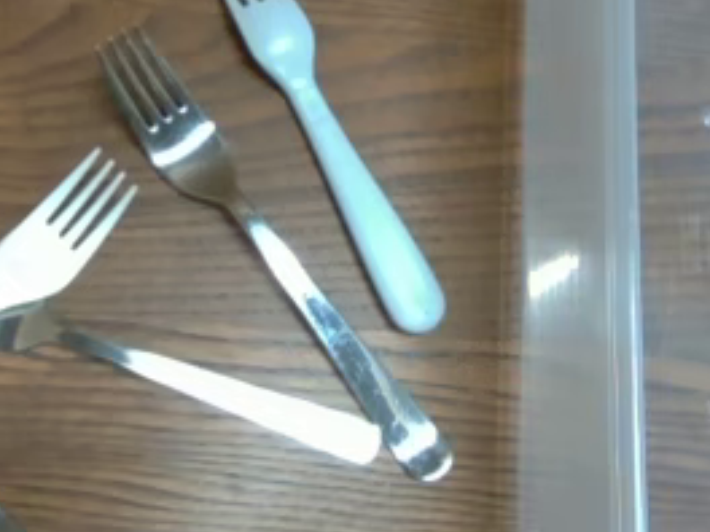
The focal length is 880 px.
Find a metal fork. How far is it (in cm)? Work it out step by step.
Position in the image: (181, 138)
Edge pixels: (108, 41), (429, 479)
Size in pixels = √((429 − 108)² + (479 − 41)²) = 543 px
Physical size ≈ 19.8 cm
Distance from the camera = focal length × physical size ÷ size in pixels = 880 × 19.8 ÷ 543 = 32.1 cm
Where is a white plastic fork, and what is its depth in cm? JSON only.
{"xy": [270, 17], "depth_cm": 32.7}
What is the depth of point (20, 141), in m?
0.314
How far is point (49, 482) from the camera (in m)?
0.288
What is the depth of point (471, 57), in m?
0.348
